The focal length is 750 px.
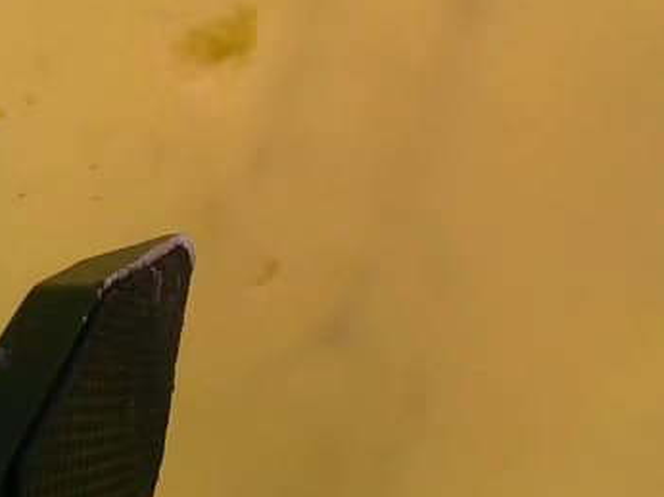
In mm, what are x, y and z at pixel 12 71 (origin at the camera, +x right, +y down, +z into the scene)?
(-62, -34, 147)

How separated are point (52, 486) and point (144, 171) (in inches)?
3.52

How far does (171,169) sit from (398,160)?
0.044 meters

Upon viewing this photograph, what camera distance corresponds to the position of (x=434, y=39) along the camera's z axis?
0.149 metres

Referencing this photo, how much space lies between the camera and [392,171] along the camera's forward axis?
0.146m

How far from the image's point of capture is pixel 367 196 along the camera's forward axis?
0.146 m

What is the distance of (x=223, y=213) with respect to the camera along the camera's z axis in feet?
0.481

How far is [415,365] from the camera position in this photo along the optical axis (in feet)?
0.458

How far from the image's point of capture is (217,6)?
5.86 inches

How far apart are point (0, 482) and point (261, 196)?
9.3cm

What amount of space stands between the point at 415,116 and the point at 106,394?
9.1 cm

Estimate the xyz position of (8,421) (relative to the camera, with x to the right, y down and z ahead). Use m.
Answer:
(-0.026, 0.014, 0.063)

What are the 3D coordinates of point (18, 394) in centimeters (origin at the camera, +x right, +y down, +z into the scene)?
(-2.6, 1.2, 6.5)

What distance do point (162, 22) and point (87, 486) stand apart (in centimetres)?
10.3

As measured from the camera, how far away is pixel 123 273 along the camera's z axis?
0.082m

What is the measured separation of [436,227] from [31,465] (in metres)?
0.096

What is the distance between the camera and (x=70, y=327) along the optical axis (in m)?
0.071

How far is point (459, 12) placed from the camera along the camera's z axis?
14.9 centimetres
